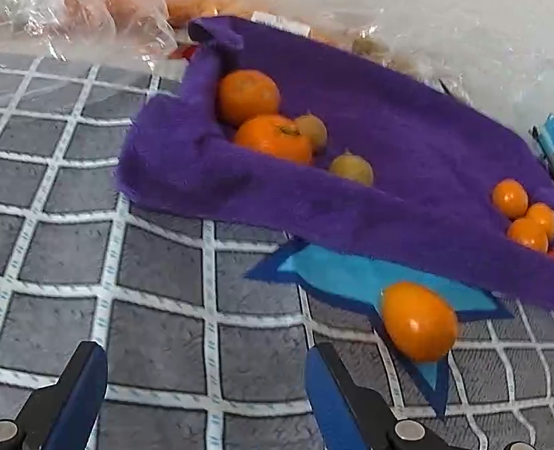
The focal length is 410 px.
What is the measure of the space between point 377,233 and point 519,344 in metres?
0.121

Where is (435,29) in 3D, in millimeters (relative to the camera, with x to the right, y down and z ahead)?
(192, -226, 416)

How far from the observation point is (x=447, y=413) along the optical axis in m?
0.163

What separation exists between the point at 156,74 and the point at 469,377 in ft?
0.885

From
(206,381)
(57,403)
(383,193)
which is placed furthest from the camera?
(383,193)

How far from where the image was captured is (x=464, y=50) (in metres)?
0.428

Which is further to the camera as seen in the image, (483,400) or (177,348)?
(483,400)

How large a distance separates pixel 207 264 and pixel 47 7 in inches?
9.10

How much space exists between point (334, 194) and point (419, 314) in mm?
68

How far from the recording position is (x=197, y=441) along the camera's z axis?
0.397 ft

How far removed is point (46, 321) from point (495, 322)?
23.8 centimetres

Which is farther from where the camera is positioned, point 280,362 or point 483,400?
point 483,400

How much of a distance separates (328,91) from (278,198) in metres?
0.183

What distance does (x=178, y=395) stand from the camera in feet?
0.425

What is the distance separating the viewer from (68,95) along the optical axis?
0.222m

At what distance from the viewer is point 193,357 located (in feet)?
0.466

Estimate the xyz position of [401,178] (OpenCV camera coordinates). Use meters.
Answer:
(0.089, -0.033, 0.280)

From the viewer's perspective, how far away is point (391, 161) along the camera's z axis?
11.51 inches

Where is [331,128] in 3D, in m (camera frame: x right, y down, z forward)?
(0.041, -0.070, 0.293)

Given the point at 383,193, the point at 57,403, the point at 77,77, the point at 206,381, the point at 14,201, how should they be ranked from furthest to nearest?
the point at 77,77, the point at 383,193, the point at 14,201, the point at 206,381, the point at 57,403

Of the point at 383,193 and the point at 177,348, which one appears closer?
the point at 177,348

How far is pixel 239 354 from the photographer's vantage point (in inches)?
5.95

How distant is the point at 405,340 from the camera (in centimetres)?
17.4
